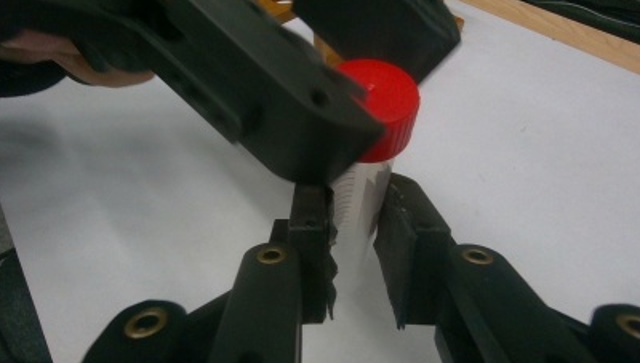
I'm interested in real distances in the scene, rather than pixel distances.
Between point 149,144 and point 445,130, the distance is 25 cm.
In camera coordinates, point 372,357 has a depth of 19 cm.
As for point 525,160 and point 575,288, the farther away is point 525,160.
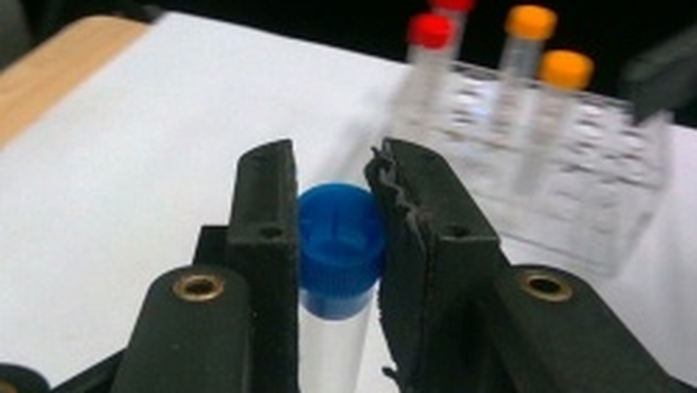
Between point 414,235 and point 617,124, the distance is 34 cm.
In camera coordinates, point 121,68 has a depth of 50 cm.
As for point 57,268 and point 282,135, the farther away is point 282,135.
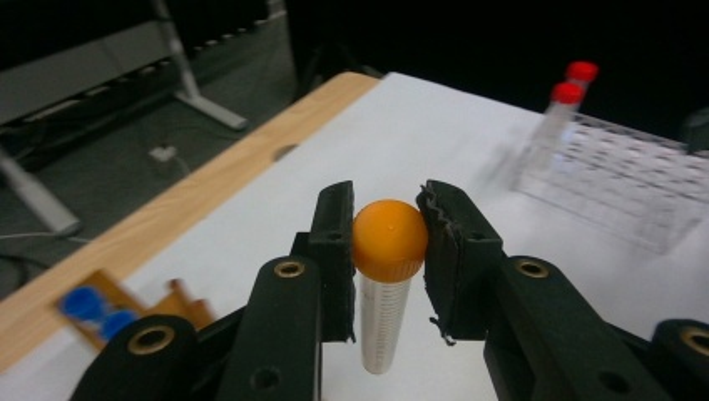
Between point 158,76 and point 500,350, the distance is 232 cm.
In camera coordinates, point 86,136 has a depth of 159 cm.
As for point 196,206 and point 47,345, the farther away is point 196,206.
